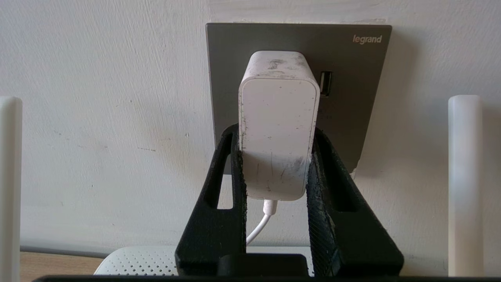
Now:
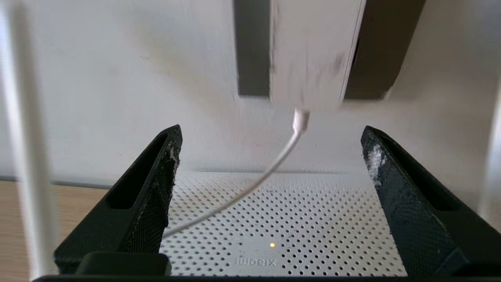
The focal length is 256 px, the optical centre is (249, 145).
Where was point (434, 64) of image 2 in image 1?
[401, 146]
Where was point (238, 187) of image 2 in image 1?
hidden
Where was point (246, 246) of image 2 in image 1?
out of view
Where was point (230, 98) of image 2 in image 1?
hidden
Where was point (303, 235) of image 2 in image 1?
out of view
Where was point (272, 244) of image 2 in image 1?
out of view
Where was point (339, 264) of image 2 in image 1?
out of view
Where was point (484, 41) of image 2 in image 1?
[441, 129]
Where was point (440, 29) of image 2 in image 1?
[403, 118]
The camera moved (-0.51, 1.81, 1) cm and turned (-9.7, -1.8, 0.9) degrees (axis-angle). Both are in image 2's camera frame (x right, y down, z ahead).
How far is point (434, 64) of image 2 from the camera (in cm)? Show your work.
Same point in image 1: (401, 146)
Lens distortion: small
Without the rotation = (401, 146) rotated by (9.7, 1.8, -0.9) degrees = (414, 99)
Disparity in y = 99 - 64 = 35 px
Pixels from centre = 99 - 145 = -46 px
Depth = (focal length × move down - pixels from centre × move ahead) / disparity = (256 × 1.81 - (-46) × 1) / 35 = (463.36 - (-46)) / 35 = 509.36 / 35 = 14.6 cm
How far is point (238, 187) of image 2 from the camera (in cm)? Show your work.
Same point in image 1: hidden, so can't triangulate
Depth ≈ 20.4 cm
